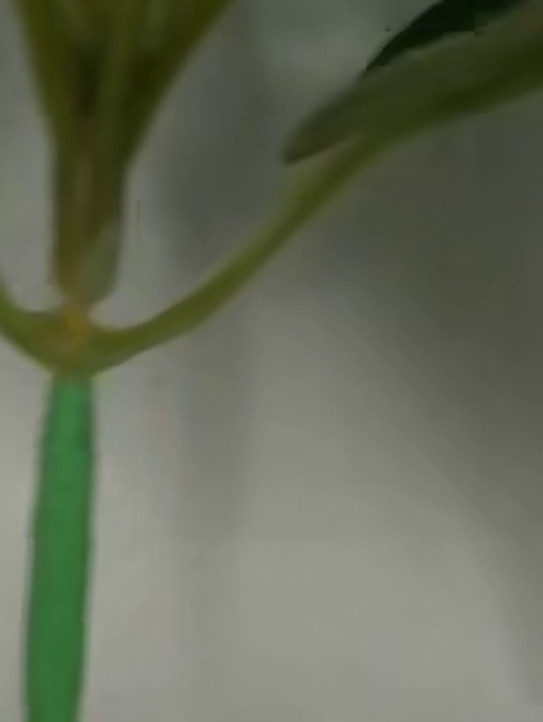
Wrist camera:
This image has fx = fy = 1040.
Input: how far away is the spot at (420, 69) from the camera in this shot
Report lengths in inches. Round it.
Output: 4 inches
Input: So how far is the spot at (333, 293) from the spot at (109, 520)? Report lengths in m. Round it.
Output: 0.03 metres
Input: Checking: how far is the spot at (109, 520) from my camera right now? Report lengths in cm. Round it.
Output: 10 centimetres
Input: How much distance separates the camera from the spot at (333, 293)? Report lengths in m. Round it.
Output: 0.10 metres
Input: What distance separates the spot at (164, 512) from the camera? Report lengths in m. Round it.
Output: 0.10 metres
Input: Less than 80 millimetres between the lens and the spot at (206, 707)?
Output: no
